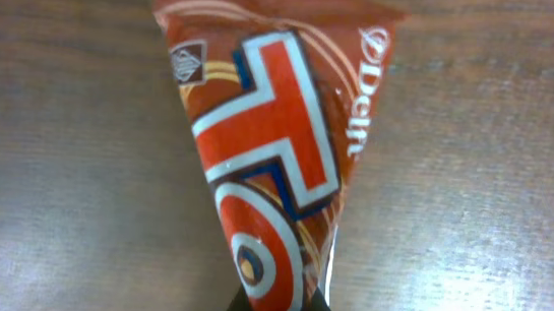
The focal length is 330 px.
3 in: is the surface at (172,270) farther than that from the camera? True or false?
true
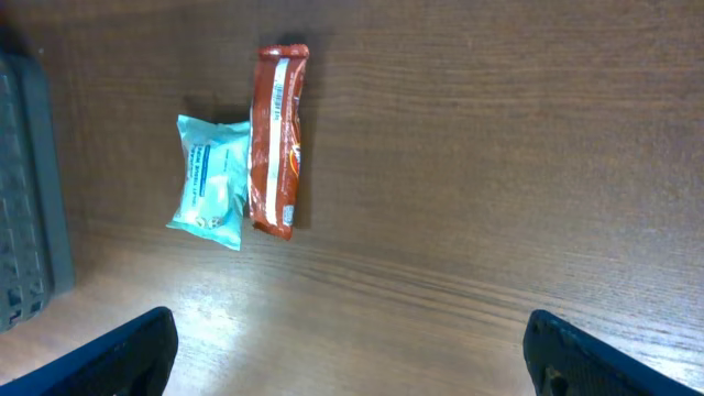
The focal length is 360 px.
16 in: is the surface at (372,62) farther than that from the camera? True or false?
false
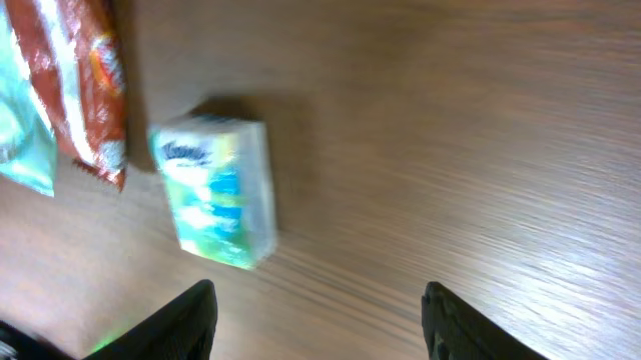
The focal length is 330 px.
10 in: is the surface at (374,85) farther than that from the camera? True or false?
false
